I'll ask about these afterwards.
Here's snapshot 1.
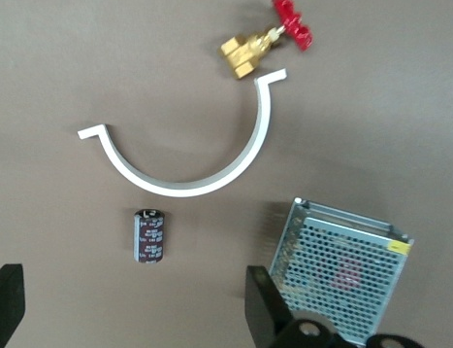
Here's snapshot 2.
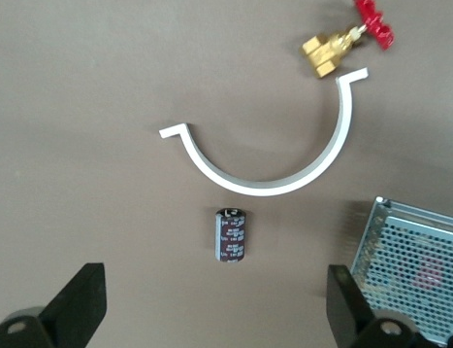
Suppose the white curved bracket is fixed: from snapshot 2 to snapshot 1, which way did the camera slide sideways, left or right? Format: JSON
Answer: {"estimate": "right"}
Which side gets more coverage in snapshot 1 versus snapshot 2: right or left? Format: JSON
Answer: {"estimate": "right"}
